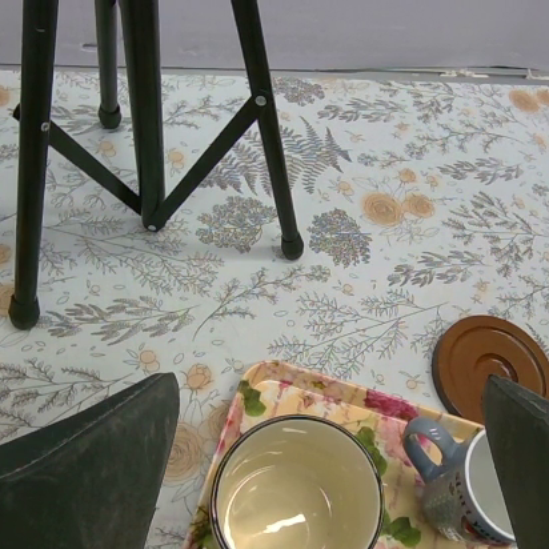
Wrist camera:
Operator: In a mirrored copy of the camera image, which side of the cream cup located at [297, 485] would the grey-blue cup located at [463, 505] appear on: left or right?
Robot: Left.
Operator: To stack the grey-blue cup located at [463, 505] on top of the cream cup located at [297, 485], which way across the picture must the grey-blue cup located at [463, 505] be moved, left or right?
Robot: Left.
